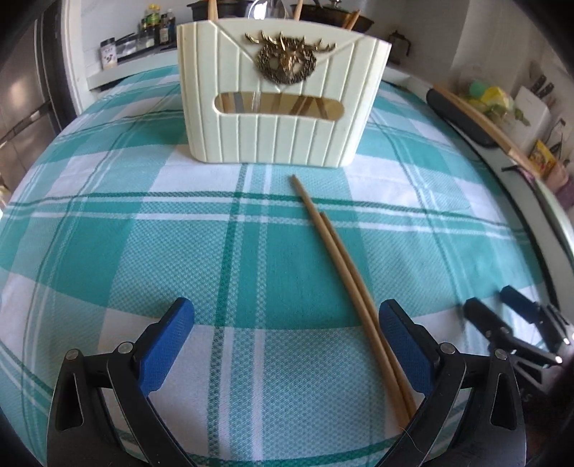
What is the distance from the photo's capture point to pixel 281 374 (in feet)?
0.314

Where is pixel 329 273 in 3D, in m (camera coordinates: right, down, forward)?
(0.027, 0.022, 0.133)

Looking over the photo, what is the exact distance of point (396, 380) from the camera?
0.094m

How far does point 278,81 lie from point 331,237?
0.367 ft

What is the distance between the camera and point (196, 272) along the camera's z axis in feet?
0.402

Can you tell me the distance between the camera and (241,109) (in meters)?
0.141

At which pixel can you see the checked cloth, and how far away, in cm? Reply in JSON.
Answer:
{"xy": [251, 259], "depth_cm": 13.3}

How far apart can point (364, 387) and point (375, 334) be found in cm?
3.1

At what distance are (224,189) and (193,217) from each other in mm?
34

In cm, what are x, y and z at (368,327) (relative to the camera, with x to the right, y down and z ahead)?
(4.7, 5.1, 11.2)

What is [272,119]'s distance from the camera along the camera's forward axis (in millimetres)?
149

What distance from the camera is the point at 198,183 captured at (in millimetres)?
164

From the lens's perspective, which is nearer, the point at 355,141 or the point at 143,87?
the point at 355,141

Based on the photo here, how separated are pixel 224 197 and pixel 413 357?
0.501ft

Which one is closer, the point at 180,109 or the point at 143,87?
the point at 180,109

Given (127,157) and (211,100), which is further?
(127,157)

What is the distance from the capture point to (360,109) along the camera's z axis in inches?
5.64

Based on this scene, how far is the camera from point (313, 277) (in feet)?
0.427
